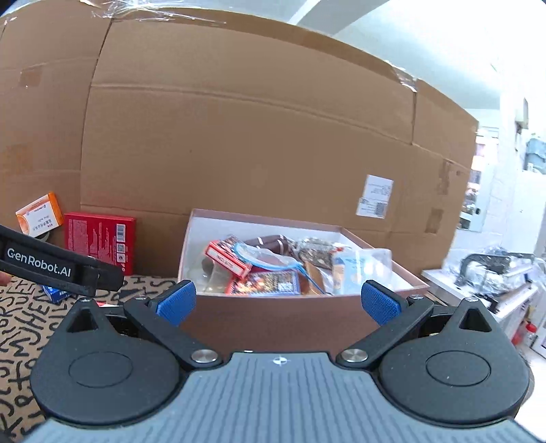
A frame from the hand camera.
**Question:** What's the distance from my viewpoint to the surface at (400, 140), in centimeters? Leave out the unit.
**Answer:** 50.2

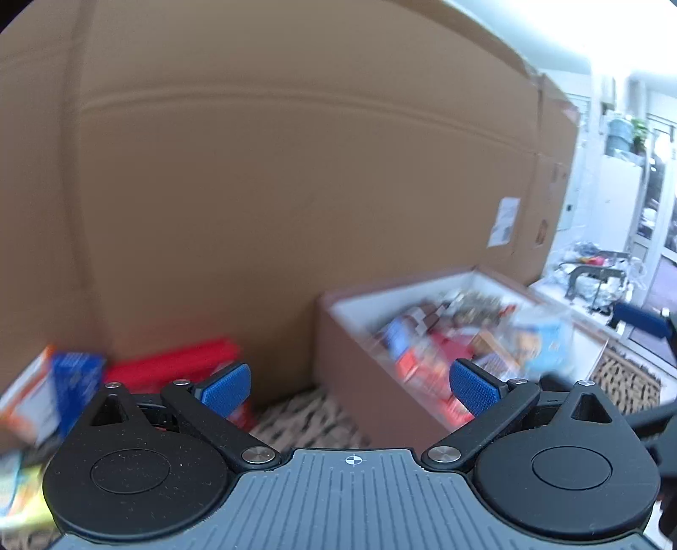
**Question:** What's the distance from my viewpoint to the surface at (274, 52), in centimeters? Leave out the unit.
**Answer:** 19.9

